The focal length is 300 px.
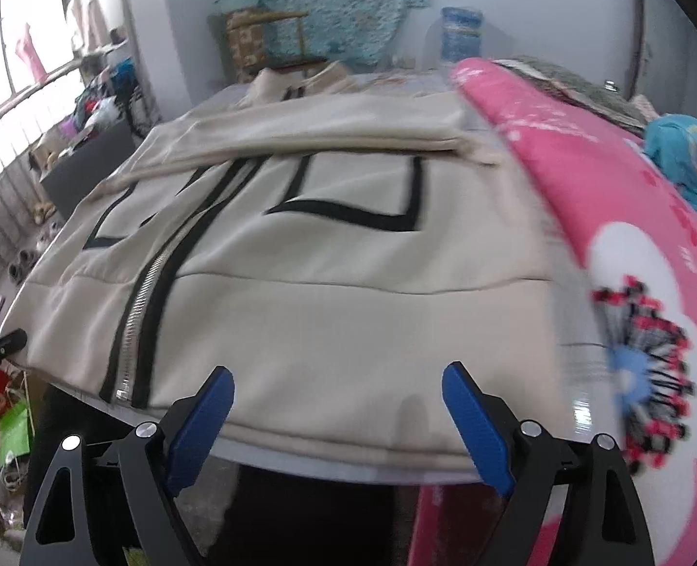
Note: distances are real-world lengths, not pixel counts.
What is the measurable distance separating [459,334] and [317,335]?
75mm

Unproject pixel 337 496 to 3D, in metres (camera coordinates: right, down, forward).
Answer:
(-0.006, 0.144, 0.164)

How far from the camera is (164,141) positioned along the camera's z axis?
13.84 inches

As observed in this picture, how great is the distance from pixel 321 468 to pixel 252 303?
99mm

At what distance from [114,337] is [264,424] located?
4.73 inches

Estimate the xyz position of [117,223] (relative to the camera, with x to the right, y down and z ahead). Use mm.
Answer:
(-241, -65, 241)

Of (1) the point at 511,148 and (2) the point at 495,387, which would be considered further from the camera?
(1) the point at 511,148

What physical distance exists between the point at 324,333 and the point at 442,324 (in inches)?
2.48

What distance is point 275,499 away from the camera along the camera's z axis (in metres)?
0.167

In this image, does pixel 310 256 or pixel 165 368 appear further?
pixel 310 256

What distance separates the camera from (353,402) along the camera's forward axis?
0.138 m

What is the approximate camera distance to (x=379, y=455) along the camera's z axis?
12.2 cm

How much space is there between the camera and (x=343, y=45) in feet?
4.914

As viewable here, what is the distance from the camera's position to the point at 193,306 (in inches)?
6.41

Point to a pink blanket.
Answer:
(606, 189)

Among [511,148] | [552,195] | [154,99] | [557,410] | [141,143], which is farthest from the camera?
[141,143]

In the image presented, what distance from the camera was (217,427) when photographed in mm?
88

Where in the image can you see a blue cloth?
[688,160]

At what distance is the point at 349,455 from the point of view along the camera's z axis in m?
0.123
